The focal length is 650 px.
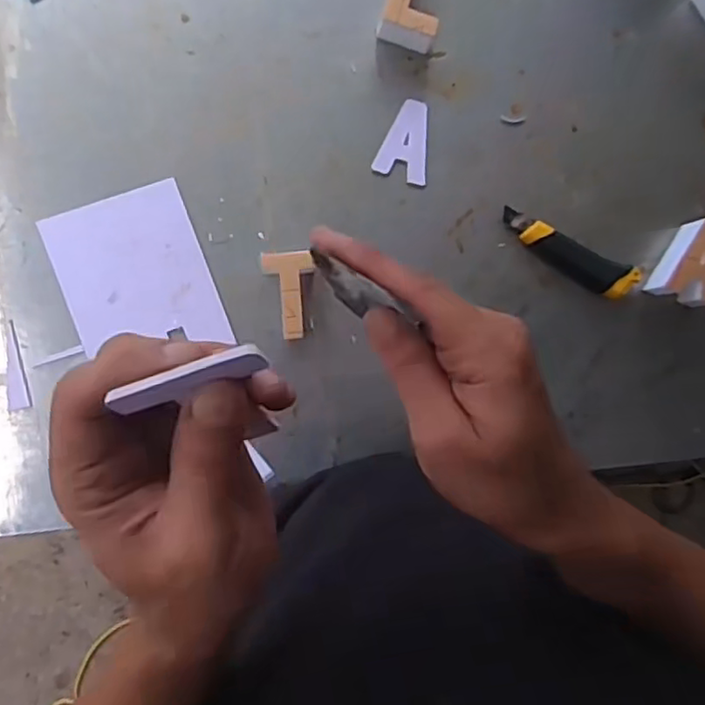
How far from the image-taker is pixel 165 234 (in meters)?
0.658

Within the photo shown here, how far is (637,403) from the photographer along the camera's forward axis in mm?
723

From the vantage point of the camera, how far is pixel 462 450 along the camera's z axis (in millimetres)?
263

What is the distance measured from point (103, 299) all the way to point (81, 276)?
0.031 metres

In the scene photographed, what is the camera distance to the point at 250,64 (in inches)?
26.20

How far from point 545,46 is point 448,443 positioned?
0.588 meters

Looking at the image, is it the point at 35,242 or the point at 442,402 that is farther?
the point at 35,242

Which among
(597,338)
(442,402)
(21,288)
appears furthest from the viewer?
(597,338)

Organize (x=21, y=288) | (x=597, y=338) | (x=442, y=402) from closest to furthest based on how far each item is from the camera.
1. (x=442, y=402)
2. (x=21, y=288)
3. (x=597, y=338)

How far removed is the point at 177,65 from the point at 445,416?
54.9 cm

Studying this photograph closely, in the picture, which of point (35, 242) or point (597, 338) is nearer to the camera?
point (35, 242)

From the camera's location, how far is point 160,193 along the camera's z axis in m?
0.654

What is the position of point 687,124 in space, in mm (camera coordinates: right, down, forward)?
(369, -252, 714)

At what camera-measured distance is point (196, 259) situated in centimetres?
65.9

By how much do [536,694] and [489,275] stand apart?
1.467 feet

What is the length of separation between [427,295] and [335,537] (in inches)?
8.14

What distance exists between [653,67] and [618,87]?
1.88 inches

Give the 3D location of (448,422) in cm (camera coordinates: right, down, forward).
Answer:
(3.9, 2.9, 26.4)

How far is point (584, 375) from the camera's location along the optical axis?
72.3 cm

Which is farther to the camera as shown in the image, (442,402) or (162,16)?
(162,16)

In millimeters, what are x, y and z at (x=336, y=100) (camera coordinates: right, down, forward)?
(-17, -262, 673)

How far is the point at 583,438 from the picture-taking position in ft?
2.286

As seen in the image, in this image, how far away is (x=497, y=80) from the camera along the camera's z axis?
68.9 cm
